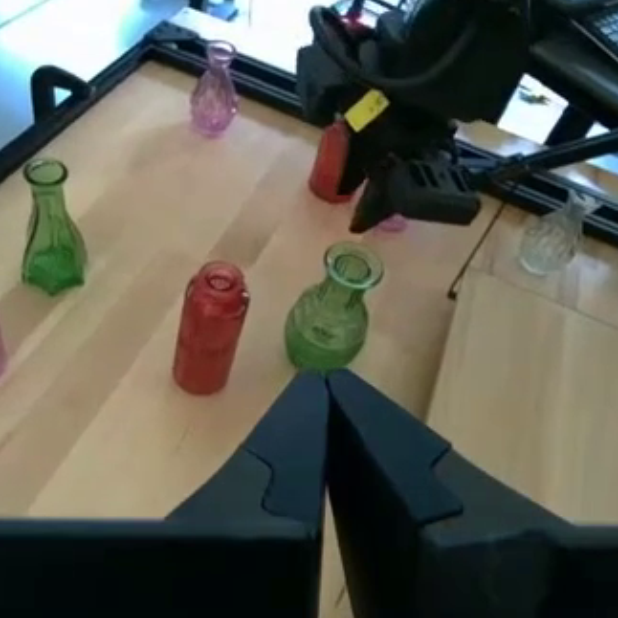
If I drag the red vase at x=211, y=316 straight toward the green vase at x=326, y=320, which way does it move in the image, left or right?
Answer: right
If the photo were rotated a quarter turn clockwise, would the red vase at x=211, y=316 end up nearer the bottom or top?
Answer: top
